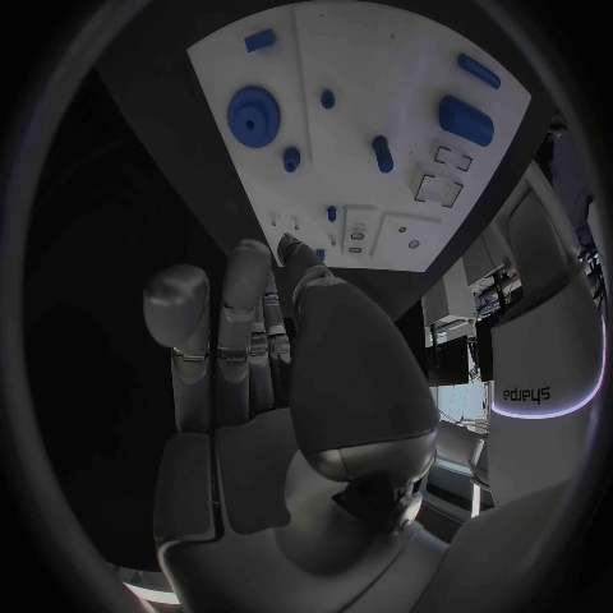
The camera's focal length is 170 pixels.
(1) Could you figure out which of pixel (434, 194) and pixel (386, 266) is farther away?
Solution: pixel (386, 266)
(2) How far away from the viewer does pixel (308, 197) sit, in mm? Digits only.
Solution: 247
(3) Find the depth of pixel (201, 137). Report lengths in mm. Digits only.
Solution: 165
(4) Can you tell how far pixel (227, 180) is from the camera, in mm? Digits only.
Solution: 229
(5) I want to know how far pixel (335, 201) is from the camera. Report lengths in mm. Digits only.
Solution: 248
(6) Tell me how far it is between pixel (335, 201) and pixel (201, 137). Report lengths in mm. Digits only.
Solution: 213
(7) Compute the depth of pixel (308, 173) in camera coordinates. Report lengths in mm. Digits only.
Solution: 211
